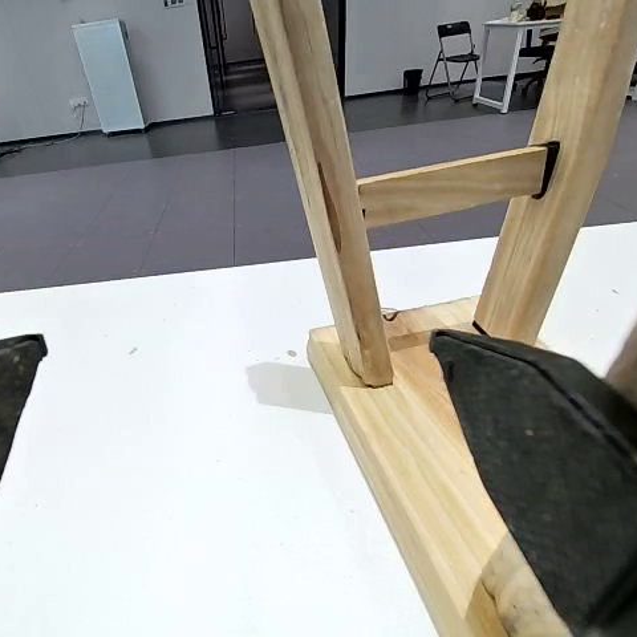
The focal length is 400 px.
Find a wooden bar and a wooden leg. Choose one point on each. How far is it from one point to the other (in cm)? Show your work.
Wooden bar: at (430, 191), depth ≈ 21.7 cm
Wooden leg: at (291, 25), depth ≈ 16.5 cm
Offset across the image ≈ 9.4 cm
Depth offset = 21.7 - 16.5 = 5.2 cm
Straight-line distance = √(offset across the image² + depth offset²) = √(9.4² + 5.2²) = 10.7 cm
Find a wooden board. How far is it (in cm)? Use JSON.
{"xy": [400, 427], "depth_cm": 22.5}
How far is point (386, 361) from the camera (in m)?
0.248
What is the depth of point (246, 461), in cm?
24.8
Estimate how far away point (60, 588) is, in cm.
20.1
